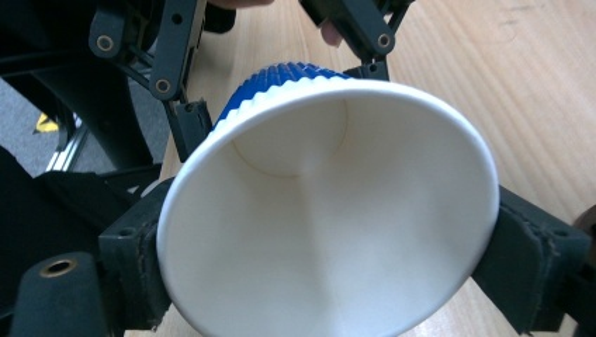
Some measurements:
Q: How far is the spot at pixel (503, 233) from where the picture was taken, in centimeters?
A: 6.7 centimeters
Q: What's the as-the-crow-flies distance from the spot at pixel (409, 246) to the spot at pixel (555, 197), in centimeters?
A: 14.8 centimeters
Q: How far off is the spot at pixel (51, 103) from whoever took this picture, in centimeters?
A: 112.4 centimeters
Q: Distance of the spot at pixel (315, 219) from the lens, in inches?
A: 4.1 inches
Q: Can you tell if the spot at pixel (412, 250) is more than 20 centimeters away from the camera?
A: nope
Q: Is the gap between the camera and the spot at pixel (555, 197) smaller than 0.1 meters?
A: nope
